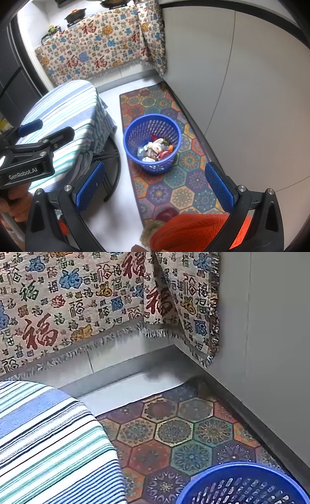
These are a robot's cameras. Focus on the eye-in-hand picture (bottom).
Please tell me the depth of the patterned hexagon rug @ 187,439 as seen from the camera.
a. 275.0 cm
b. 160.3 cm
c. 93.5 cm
c. 93.5 cm
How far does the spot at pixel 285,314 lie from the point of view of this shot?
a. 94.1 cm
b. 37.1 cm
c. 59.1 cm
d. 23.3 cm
c. 59.1 cm
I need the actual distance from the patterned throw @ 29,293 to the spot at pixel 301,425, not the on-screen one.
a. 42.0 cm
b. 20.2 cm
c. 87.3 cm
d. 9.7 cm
c. 87.3 cm
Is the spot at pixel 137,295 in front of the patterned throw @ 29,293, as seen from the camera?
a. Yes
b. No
b. No
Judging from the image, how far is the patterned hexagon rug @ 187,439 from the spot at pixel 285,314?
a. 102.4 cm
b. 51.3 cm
b. 51.3 cm
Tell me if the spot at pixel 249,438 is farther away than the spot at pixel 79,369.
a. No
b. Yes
a. No
